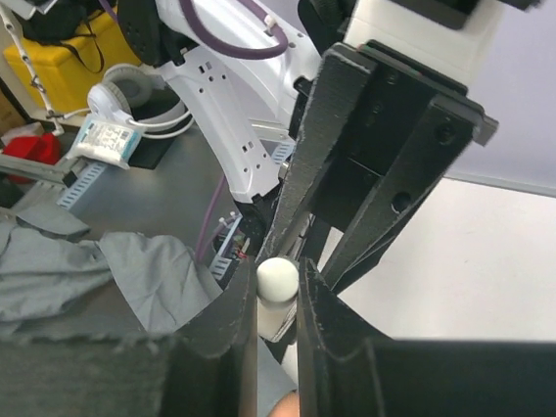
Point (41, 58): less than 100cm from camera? No.
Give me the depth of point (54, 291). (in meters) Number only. 0.584
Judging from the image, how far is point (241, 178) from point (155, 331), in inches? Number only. 9.6
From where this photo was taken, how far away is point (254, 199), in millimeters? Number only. 498
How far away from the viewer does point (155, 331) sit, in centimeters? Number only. 52.3
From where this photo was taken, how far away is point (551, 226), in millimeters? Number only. 607
